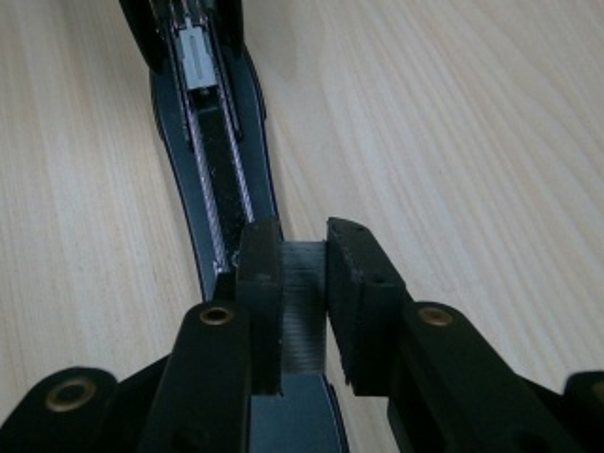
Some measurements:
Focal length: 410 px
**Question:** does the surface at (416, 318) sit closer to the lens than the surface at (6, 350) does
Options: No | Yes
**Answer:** Yes

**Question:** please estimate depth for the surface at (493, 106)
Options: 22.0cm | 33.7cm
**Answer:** 22.0cm

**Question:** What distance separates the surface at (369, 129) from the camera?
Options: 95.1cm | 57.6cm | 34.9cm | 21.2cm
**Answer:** 21.2cm

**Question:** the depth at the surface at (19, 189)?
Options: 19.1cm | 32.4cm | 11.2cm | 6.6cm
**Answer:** 19.1cm

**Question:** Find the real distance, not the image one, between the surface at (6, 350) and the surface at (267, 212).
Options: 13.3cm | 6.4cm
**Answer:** 13.3cm

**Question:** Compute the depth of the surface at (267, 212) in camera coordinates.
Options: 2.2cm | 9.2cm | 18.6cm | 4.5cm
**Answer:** 18.6cm

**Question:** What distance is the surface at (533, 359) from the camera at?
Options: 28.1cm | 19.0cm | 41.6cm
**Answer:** 19.0cm

